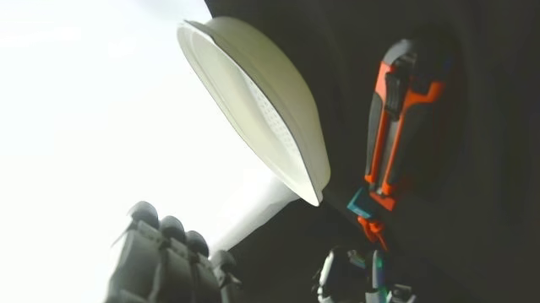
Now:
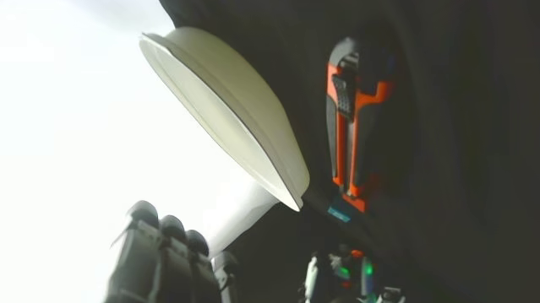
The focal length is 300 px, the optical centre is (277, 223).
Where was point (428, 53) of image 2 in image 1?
[489, 55]
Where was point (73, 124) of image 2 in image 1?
[101, 107]
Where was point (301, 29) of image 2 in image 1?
[351, 25]
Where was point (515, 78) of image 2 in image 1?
out of view
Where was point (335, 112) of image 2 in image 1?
[381, 110]
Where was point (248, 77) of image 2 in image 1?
[285, 70]
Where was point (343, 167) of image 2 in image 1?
[378, 165]
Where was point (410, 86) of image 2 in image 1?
[463, 88]
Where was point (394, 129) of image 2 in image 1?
[438, 130]
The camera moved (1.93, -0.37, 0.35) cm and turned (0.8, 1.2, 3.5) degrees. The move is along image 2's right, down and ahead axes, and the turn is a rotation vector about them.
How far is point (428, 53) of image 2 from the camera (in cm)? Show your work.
Same point in image 1: (489, 55)
Lens distortion: too large to triangulate
Depth by eye ≈ 11.3 cm
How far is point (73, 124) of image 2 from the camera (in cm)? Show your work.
Same point in image 1: (101, 107)
Lens distortion: too large to triangulate
Depth by eye ≈ 40.7 cm
